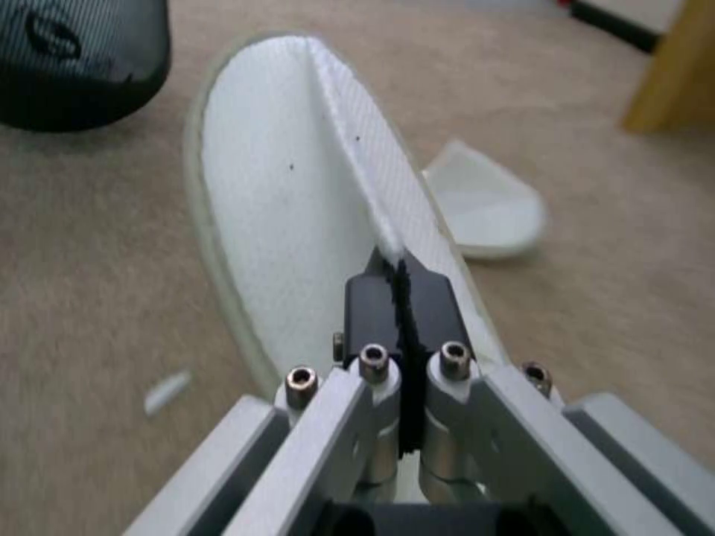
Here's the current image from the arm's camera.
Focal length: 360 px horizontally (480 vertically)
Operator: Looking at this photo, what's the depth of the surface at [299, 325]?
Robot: 150 millimetres
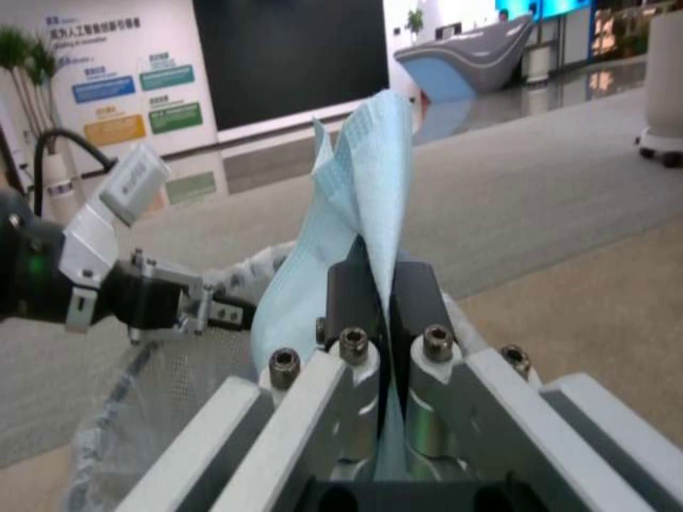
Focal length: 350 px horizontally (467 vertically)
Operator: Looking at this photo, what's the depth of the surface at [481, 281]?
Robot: 1005 millimetres
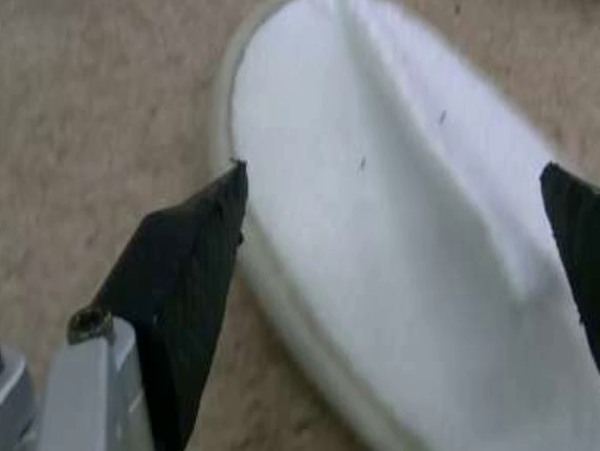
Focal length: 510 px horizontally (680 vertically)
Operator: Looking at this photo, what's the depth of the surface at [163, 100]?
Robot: 175 millimetres
